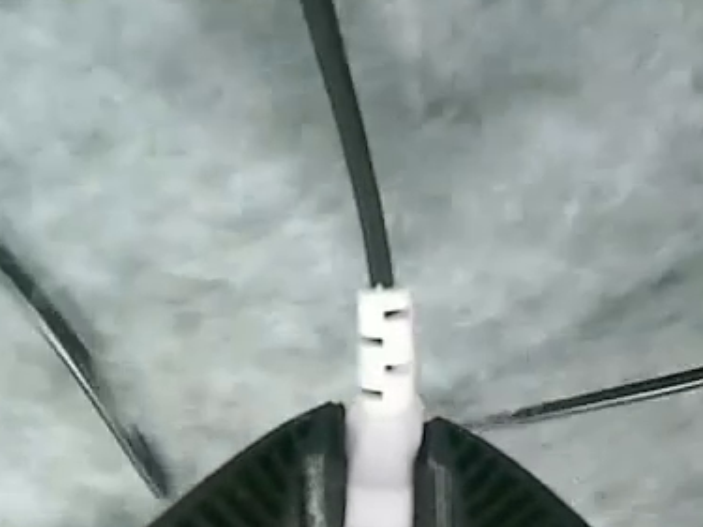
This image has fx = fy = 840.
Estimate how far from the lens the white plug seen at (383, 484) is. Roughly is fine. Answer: 12 centimeters.
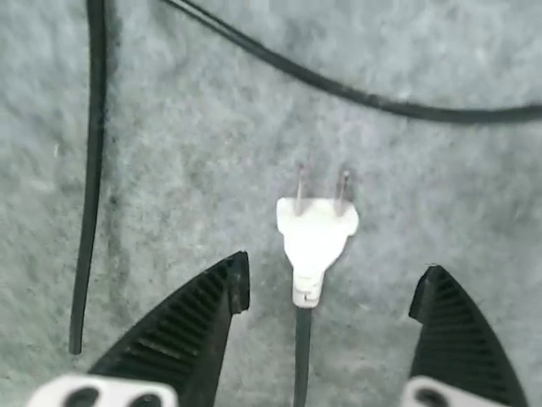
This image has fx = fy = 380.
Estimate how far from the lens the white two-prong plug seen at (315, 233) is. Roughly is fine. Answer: 13 centimeters.
